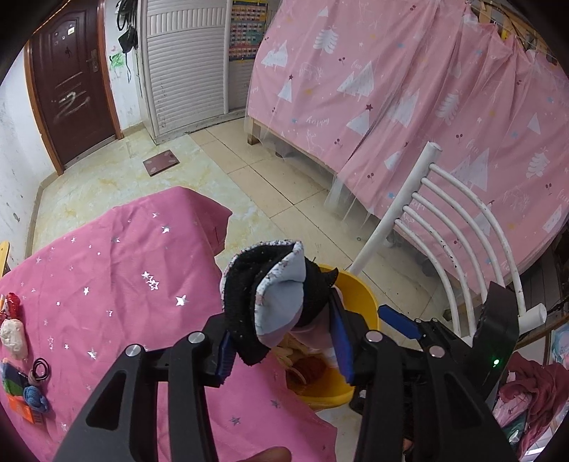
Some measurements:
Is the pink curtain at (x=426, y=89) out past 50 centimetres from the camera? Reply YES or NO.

YES

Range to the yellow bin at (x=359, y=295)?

Approx. 35.4 centimetres

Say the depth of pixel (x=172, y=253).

Approx. 21.5 centimetres

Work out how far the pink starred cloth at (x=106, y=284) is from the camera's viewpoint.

Approx. 17.9 centimetres

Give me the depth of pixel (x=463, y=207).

Approx. 73.3 centimetres

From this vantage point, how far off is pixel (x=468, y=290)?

Approx. 27.1 centimetres

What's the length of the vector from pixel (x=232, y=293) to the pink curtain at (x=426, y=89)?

Approx. 106.9 centimetres

